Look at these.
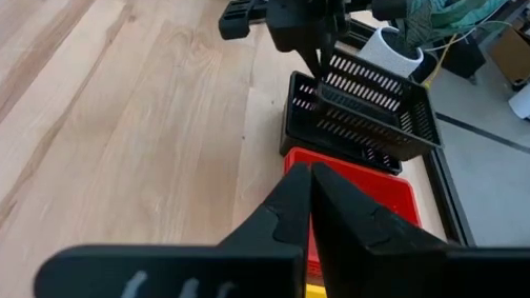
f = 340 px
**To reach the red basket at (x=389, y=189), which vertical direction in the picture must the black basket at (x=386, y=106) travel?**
down

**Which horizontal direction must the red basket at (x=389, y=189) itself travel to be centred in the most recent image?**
left

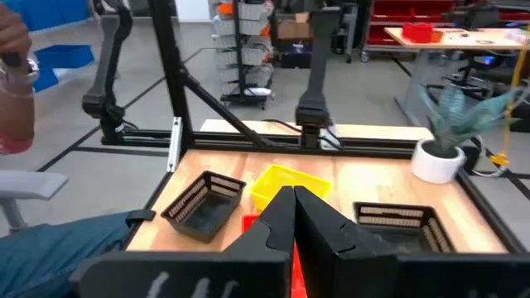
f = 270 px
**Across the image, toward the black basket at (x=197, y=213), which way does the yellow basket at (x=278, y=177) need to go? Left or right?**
left

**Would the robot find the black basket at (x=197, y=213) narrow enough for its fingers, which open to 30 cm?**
yes

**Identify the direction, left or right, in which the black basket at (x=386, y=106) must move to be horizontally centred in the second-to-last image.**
left

